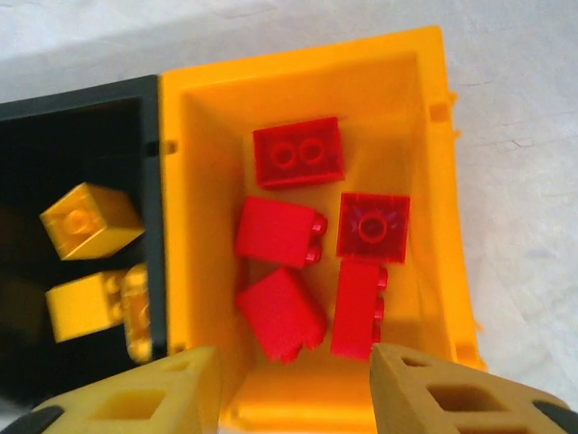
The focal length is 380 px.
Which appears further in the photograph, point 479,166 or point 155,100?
point 479,166

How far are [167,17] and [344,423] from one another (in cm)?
27.6

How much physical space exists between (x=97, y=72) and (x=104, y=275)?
151 mm

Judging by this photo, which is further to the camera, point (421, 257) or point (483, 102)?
point (483, 102)

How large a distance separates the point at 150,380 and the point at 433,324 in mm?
133

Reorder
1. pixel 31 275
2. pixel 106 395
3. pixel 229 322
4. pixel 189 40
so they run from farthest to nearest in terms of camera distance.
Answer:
1. pixel 189 40
2. pixel 31 275
3. pixel 229 322
4. pixel 106 395

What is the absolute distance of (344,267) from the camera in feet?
0.622

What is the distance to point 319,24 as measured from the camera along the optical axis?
0.776 ft

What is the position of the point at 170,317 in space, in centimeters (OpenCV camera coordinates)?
(-5.1, 4.3, 16.1)

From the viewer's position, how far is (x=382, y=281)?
0.189m

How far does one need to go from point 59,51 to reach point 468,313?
1.059 ft

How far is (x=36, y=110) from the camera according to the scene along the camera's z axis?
0.187 meters

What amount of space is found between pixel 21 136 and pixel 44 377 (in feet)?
0.467

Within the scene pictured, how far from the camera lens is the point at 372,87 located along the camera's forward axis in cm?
17.4

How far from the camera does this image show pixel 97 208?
21.7 cm

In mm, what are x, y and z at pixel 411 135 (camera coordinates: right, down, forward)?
(63, -41, 193)

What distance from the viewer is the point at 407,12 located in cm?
22.4

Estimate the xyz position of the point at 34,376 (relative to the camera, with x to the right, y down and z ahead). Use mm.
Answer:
(-149, 93, 217)

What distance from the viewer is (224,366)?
0.615 feet

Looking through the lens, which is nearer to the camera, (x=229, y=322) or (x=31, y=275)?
(x=229, y=322)

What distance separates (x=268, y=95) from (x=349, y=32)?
9.0 cm

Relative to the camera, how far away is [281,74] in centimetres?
16.0

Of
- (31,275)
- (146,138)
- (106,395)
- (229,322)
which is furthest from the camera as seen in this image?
(31,275)
